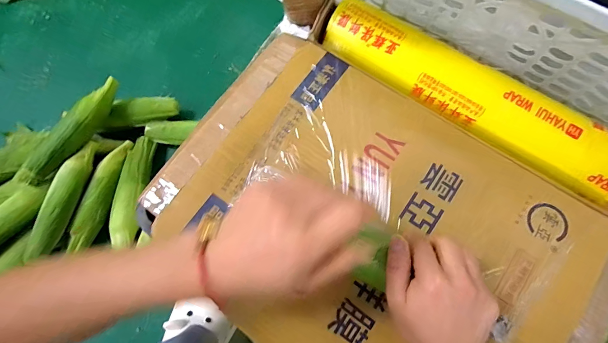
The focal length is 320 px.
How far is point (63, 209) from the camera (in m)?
0.59
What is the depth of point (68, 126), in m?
0.59
